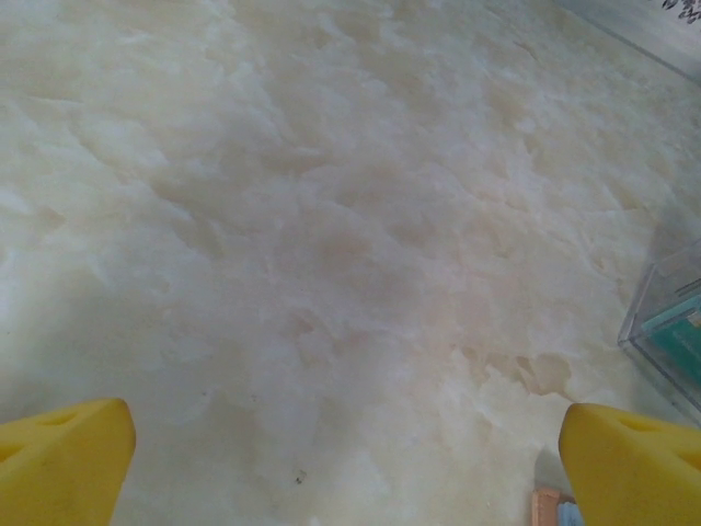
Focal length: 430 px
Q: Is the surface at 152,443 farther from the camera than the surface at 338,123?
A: nope
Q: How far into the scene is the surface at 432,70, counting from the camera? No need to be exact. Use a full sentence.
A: In camera coordinates, the surface at 432,70 has a depth of 33cm.
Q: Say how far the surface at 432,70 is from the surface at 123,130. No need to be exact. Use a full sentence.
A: The estimated distance from the surface at 123,130 to the surface at 432,70 is 23cm.
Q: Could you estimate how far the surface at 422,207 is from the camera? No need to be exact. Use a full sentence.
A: The distance between the lens and the surface at 422,207 is 27cm.
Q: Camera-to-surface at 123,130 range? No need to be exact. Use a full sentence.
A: In this image, the depth of the surface at 123,130 is roughly 22cm.
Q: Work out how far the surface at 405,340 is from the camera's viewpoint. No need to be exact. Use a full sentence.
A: The camera sees the surface at 405,340 at a depth of 23cm.
